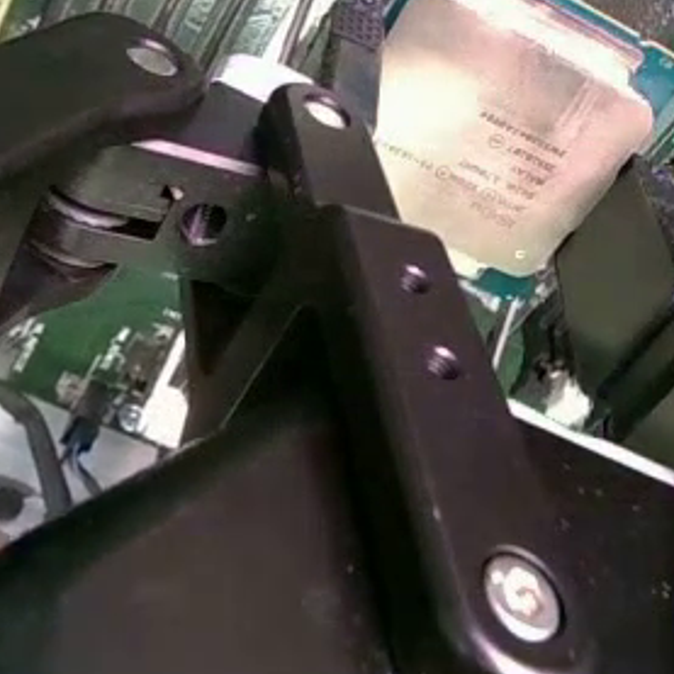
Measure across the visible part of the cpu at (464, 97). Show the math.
Actual span ≈ 4.2 cm
Edges: (380, 49), (613, 182)
Span in the image = √((613 − 380)² + (182 − 49)²) = 268 px
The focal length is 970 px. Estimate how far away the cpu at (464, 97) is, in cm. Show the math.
Depth = focal length × actual span ÷ span in the image = 970 × 4.2 ÷ 268 = 15.2 cm
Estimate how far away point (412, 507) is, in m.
0.065
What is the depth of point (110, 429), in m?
0.245
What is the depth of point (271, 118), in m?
0.110
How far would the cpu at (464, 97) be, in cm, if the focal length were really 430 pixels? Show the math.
Depth = focal length × actual span ÷ span in the image = 430 × 4.2 ÷ 268 = 6.7 cm
